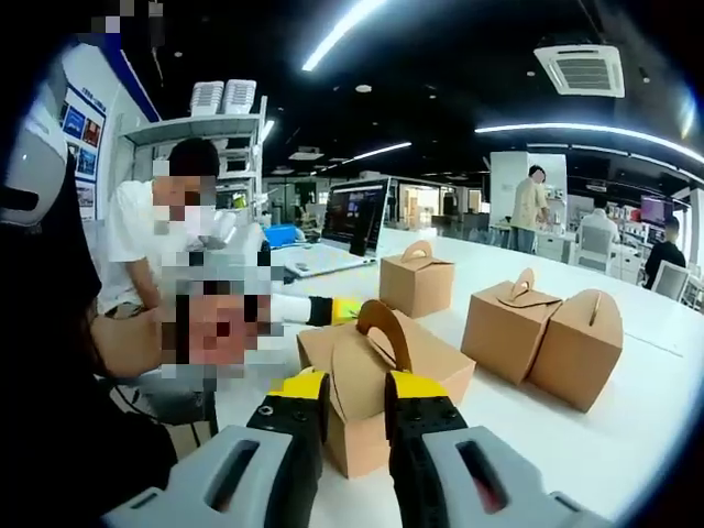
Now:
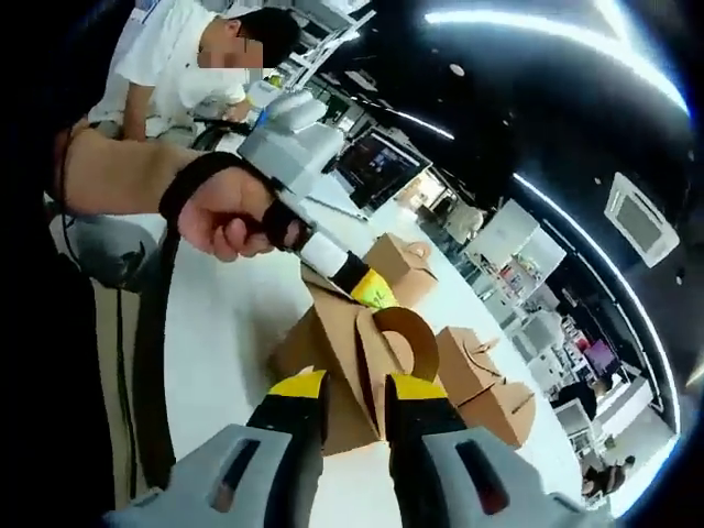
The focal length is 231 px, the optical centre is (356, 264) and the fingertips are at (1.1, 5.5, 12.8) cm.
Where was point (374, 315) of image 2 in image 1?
[357, 326]
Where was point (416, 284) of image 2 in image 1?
[435, 280]
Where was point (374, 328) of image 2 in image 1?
[361, 336]
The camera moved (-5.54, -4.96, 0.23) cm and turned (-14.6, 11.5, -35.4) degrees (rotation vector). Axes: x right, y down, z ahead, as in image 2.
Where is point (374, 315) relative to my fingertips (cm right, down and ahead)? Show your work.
Same point in image 1: (357, 326)
Lens distortion: small
Without the rotation = (357, 326) rotated by (14.6, -11.5, 35.4) degrees = (295, 245)
Parallax in x = 295 - 374 = -79 px
Pixels from centre = 295 - 356 = -61 px
Depth = (focal length * move right - pixels from centre * move ahead) / parallax = (231 * (-5.54) - (-61) * 0.23) / (-79) = (-1279.74 - (-14.03)) / (-79) = -1265.71 / (-79) = 16.0 cm
Right of the camera = (x - centre x) * depth / focal length = (374 - 356) * 16.0 / 231 = 1.2 cm
Down from the camera = (y - centre y) * depth / focal length = (315 - 264) * 16.0 / 231 = 3.5 cm
From the fingertips = (right, down, depth) - fingertips = (1.2, 3.5, 16.0) - (1.1, 5.5, 12.8) = (0.1, -2.0, 3.2) cm
Would the fingertips close on that exact spot? no
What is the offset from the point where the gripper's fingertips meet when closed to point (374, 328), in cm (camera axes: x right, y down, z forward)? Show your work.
Same point in image 1: (361, 336)
Lens distortion: small
Without the rotation = (361, 336) rotated by (14.6, -11.5, 35.4) degrees = (293, 255)
Parallax in x = 293 - 374 = -81 px
Pixels from centre = 293 - 356 = -63 px
Depth = (focal length * move right - pixels from centre * move ahead) / parallax = (231 * (-5.54) - (-63) * 0.23) / (-81) = (-1279.74 - (-14.49)) / (-81) = -1265.25 / (-81) = 15.6 cm
Right of the camera = (x - centre x) * depth / focal length = (374 - 356) * 15.6 / 231 = 1.2 cm
Down from the camera = (y - centre y) * depth / focal length = (328 - 264) * 15.6 / 231 = 4.3 cm
From the fingertips = (right, down, depth) - fingertips = (1.2, 4.3, 15.6) - (1.1, 5.5, 12.8) = (0.1, -1.2, 2.8) cm
Would the fingertips close on that exact spot? no
